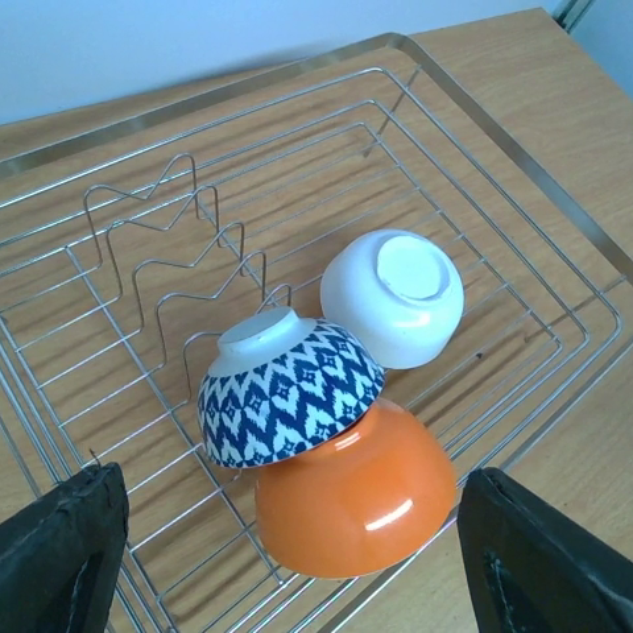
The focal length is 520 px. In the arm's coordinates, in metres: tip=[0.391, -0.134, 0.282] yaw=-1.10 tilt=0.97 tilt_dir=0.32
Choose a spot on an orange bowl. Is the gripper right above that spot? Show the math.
Orange bowl: pixel (350, 507)
Going straight down, the gripper lands at: (200, 562)
Gap right in the image: about 0.061 m
Gap up in the image: about 0.021 m
Image right, in the arm's axes = (cos(yaw), sin(yaw)) = (cos(-1.10), sin(-1.10)) = (0.454, -0.891)
Image up, in the arm's axes = (-sin(yaw), cos(yaw)) = (0.891, 0.454)
Move = gap right * image right + gap up * image up = 0.061 * (0.454, -0.891) + 0.021 * (0.891, 0.454) = (0.046, -0.045) m
Goal = tip + move = (0.391, -0.134) + (0.046, -0.045) = (0.437, -0.179) m
Length of the move = sqrt(0.046^2 + (-0.045)^2) = 0.064 m
Lined up (within 0.02 m)? 0.064 >= 0.02, so no
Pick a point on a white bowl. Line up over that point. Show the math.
White bowl: pixel (391, 289)
Going straight down, the gripper lands at: (200, 562)
Gap right in the image: about 0.108 m
Gap up in the image: about 0.170 m
Image right, in the arm's axes = (cos(yaw), sin(yaw)) = (cos(-1.10), sin(-1.10)) = (0.454, -0.891)
Image up, in the arm's axes = (-sin(yaw), cos(yaw)) = (0.891, 0.454)
Move = gap right * image right + gap up * image up = 0.108 * (0.454, -0.891) + 0.170 * (0.891, 0.454) = (0.201, -0.019) m
Goal = tip + move = (0.391, -0.134) + (0.201, -0.019) = (0.592, -0.153) m
Length of the move = sqrt(0.201^2 + (-0.019)^2) = 0.202 m
Already lined up (within 0.02 m)? 0.202 >= 0.02, so no
